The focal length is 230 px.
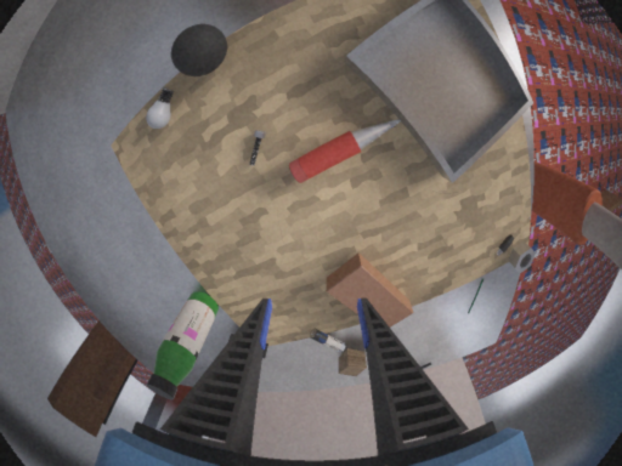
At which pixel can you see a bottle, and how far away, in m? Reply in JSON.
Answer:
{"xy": [182, 344], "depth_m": 0.188}

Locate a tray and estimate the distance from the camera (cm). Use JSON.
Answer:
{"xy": [444, 80], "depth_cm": 13.2}

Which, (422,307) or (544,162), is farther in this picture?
(544,162)

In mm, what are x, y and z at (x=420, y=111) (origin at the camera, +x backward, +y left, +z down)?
(-147, -85, -95)

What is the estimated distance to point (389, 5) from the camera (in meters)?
0.108

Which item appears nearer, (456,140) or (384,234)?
(456,140)

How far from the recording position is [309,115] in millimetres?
159

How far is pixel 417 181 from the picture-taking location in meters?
0.177

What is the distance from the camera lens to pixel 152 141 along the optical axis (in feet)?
0.555

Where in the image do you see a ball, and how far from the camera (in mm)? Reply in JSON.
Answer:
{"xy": [198, 50], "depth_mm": 103}

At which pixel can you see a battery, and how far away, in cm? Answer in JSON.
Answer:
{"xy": [327, 340], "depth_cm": 26.3}

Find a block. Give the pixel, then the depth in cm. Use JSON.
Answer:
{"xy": [369, 285], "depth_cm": 20.4}

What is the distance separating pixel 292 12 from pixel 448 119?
0.493ft

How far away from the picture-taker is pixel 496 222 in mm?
188

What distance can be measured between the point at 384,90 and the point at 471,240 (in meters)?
0.174

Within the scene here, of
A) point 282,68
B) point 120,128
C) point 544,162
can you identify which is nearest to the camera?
point 282,68

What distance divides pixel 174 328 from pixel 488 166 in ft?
1.162

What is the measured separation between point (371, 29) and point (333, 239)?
18.4cm

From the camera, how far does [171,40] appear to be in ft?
0.408

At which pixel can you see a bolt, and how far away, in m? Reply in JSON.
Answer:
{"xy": [256, 146], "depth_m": 0.165}

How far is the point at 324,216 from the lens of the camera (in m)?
0.198

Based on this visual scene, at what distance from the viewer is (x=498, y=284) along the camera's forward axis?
9.03 inches

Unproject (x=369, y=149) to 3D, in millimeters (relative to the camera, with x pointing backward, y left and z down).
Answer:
(-168, -46, -65)
